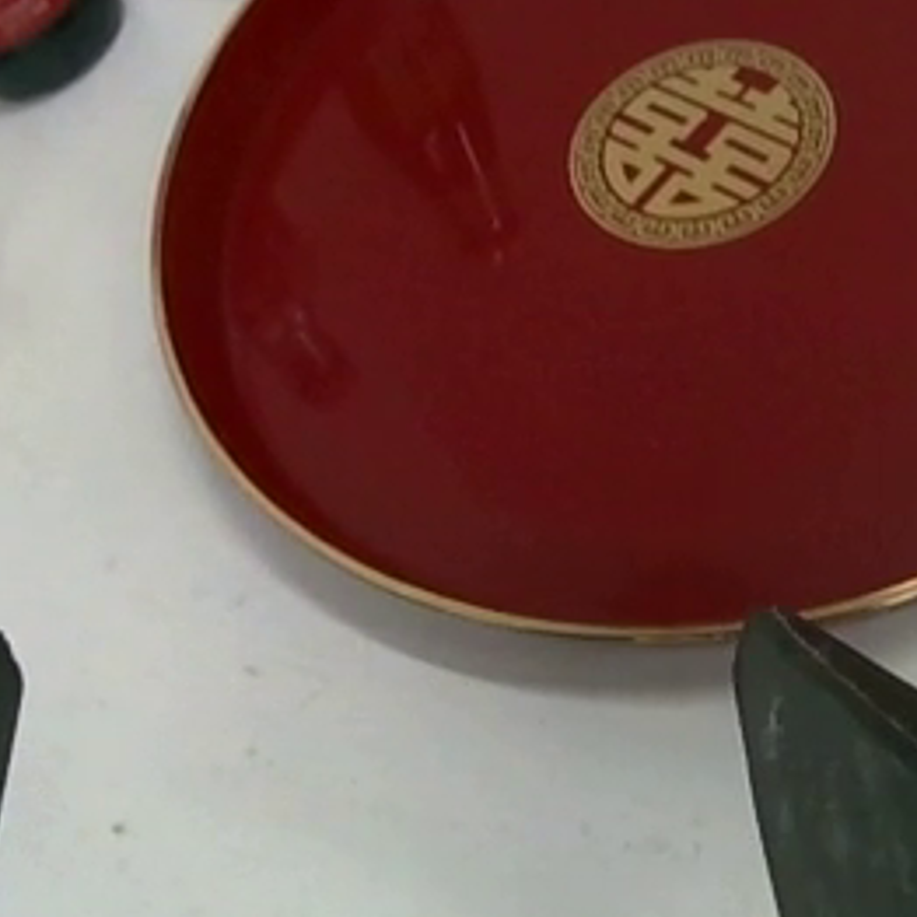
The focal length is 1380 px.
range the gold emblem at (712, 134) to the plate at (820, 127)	3 cm
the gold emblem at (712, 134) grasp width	7 cm
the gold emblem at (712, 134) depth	36 cm
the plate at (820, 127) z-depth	35 cm
